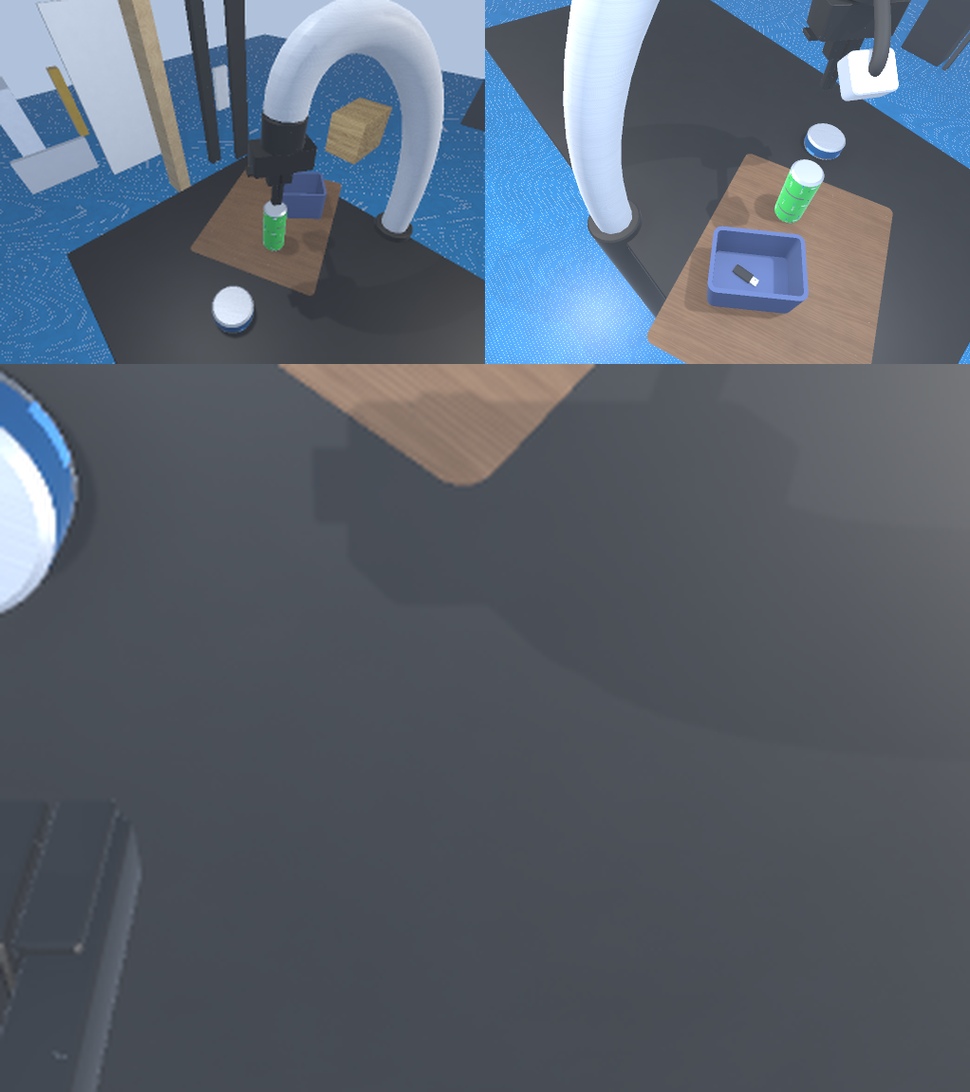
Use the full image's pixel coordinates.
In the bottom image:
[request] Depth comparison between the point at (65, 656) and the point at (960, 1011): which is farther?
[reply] point at (960, 1011)
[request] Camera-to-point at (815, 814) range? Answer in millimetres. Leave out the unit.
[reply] 464
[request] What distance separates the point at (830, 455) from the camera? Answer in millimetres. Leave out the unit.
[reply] 353
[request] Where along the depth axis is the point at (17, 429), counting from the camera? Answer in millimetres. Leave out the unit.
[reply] 294
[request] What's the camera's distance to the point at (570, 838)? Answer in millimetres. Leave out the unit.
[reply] 464
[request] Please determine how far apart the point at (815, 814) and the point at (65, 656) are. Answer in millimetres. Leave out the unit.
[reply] 310
